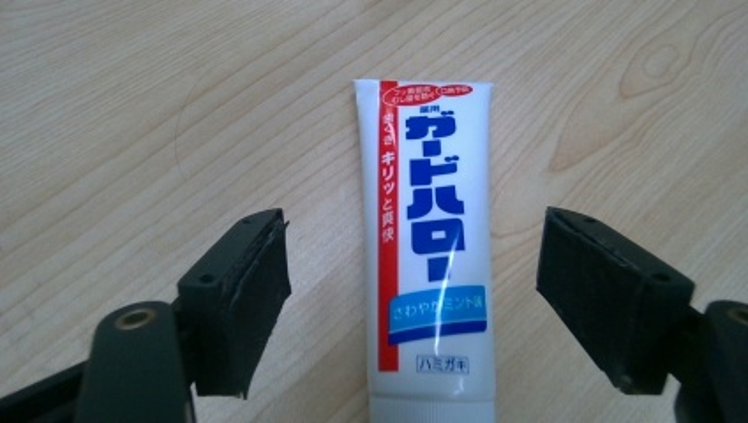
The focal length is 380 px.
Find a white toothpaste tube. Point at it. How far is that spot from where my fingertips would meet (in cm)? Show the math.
Where the fingertips would meet: pixel (406, 237), depth ≈ 11.4 cm
White toothpaste tube: pixel (422, 118), depth ≈ 15.2 cm
Forward = object depth − fingertip depth = 15.2 − 11.4 = 3.8 cm
Right of the fingertips ≈ 0.9 cm
Down from the fingertips ≈ -4.4 cm
Distance = √(forward² + right² + down²) = √(3.8² + 0.9² + (-4.4)²) = 5.9 cm
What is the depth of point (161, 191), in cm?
16.1
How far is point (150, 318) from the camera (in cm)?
6.4
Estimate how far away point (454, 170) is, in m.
0.139
